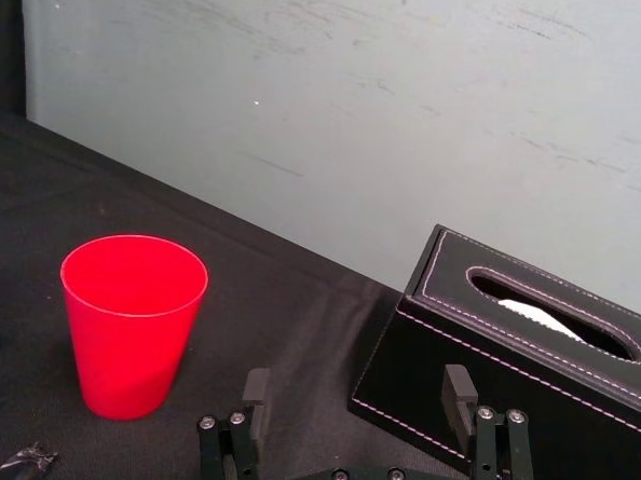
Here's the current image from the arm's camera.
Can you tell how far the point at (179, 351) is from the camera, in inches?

I'd say 8.4 in.

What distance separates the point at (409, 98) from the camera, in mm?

It's roughly 625 mm from the lens.

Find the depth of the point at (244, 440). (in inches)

Close to 5.7 in.

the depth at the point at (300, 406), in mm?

Maybe 264 mm.

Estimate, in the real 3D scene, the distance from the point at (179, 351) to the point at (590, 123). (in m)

They're about 0.597 m apart.

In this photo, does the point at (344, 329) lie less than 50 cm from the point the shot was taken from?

Yes

